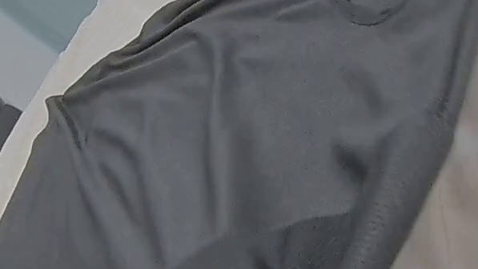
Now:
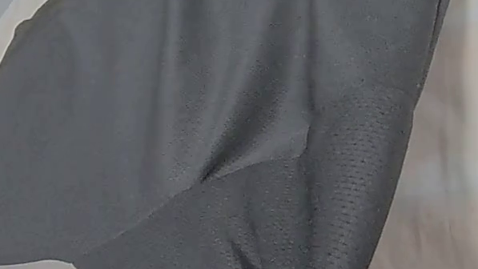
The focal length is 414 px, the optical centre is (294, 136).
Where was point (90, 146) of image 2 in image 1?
out of view
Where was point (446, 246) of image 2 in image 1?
out of view
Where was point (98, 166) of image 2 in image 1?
out of view
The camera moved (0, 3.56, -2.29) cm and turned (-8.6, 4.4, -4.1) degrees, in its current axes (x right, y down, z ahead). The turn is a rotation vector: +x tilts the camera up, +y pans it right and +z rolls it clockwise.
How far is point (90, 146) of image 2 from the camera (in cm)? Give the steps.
In image 1: out of view, so can't triangulate
Depth by eye ≈ 27.5 cm
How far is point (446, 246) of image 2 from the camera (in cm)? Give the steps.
In image 1: out of view, so can't triangulate
Depth by eye ≈ 15.4 cm
